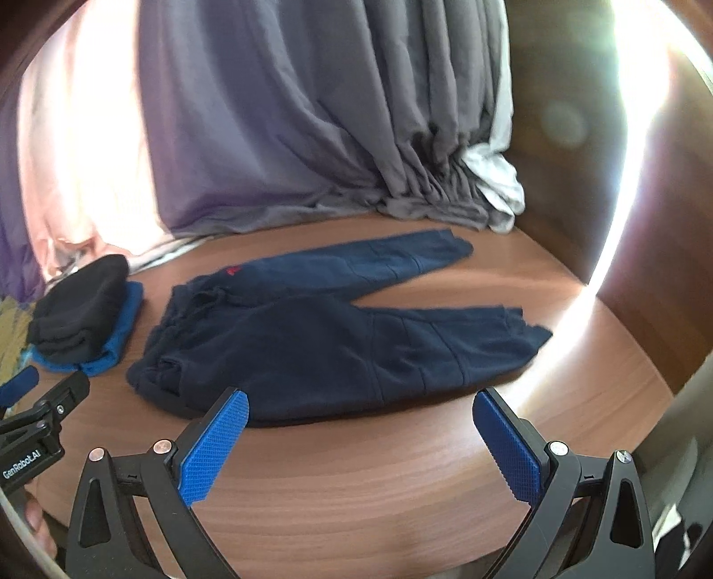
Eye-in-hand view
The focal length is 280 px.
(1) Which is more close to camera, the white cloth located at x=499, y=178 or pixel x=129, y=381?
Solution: Pixel x=129, y=381
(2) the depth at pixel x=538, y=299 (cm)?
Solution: 32.0 centimeters
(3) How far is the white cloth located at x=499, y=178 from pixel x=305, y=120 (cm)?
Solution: 38.4 centimeters
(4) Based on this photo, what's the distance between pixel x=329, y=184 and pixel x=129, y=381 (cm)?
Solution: 49.9 centimeters
